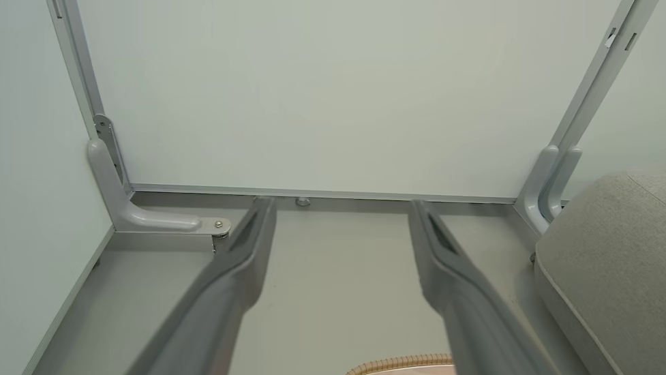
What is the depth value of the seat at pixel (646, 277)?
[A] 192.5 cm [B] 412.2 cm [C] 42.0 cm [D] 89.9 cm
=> [C]
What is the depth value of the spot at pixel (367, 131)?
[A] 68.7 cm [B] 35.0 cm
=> [A]
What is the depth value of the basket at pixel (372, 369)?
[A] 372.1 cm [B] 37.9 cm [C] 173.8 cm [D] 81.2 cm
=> [B]
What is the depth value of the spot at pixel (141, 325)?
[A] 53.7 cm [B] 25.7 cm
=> [A]
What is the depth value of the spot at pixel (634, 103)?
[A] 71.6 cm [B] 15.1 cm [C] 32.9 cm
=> [A]
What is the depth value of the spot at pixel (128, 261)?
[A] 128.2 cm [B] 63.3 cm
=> [B]
